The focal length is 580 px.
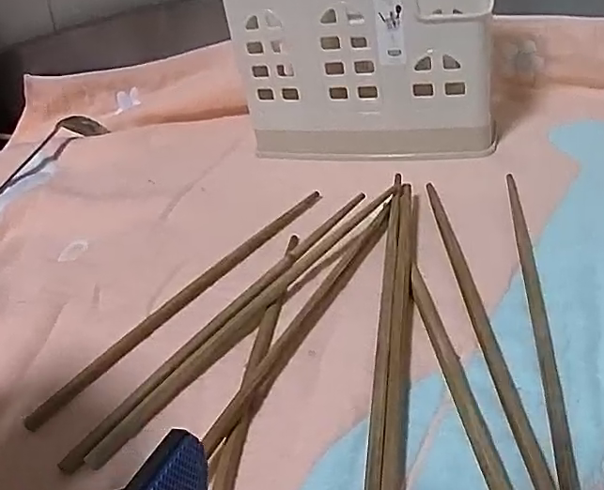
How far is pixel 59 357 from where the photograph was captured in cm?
32.0

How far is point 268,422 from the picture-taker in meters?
0.250

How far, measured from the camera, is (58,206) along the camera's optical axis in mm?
466

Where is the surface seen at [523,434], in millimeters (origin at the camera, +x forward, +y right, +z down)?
(210, 87, 76)

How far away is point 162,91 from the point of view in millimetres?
587

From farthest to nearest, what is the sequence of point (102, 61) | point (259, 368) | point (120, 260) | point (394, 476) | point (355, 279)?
1. point (102, 61)
2. point (120, 260)
3. point (355, 279)
4. point (259, 368)
5. point (394, 476)

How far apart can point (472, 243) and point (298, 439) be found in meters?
0.156

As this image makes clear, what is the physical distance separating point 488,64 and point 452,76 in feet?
0.088

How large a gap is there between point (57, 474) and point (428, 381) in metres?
0.186

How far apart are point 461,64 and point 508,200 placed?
9.9 centimetres

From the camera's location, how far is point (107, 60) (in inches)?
23.88

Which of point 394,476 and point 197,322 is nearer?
point 394,476

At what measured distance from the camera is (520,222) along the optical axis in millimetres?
325

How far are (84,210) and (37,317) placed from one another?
0.125m

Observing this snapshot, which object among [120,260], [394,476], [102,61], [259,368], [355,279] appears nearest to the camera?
[394,476]

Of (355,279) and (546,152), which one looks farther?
(546,152)

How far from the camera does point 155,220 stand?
1.377 ft

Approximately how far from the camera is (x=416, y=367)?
0.257 metres

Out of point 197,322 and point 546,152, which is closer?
point 197,322

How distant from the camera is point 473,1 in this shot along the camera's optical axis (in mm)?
385

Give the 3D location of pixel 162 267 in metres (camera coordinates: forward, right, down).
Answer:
(0.369, -0.092, 0.013)

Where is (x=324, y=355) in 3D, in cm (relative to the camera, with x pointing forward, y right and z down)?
(27.6, 1.0, 5.3)

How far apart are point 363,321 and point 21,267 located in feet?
0.925
